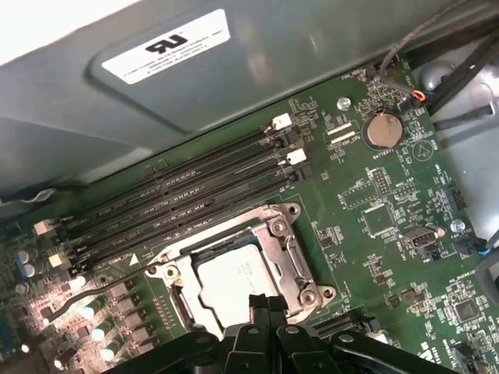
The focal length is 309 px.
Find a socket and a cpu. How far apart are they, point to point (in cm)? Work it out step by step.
Socket: pixel (291, 248), depth ≈ 18.4 cm
Cpu: pixel (233, 285), depth ≈ 18.6 cm
Difference across the image ≈ 4.2 cm
Depth difference = 18.6 - 18.4 = 0.2 cm
Distance = √(difference across the image² + depth difference²) = √(4.2² + 0.2²) = 4.2 cm
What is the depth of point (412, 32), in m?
0.14
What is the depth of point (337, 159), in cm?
18.7
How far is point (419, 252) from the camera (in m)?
0.19
